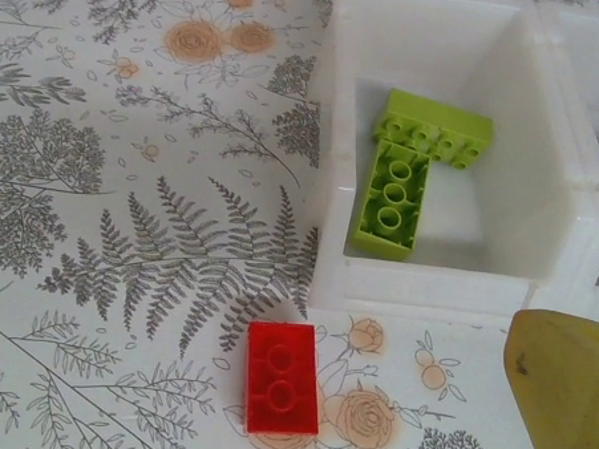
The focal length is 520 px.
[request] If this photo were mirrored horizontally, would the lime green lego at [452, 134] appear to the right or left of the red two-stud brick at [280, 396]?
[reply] Left.
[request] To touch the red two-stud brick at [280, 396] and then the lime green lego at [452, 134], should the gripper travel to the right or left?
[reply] Right.
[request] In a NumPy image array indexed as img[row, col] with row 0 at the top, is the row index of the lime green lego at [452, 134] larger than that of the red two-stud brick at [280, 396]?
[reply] No.
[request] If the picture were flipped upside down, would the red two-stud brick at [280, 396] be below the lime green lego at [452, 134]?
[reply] No.
